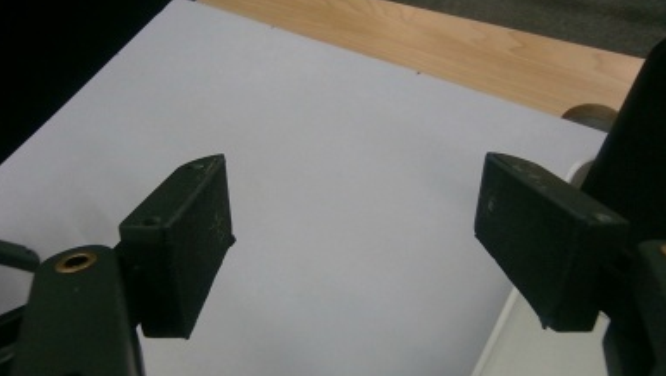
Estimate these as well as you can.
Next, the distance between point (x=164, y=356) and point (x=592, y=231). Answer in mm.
316 millimeters.
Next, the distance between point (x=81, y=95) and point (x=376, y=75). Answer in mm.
401 millimeters.
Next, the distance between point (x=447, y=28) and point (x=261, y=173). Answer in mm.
255 millimeters.
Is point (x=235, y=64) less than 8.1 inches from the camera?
No.
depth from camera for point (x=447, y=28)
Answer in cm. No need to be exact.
41 centimeters.
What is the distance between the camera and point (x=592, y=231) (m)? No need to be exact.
0.07 meters.
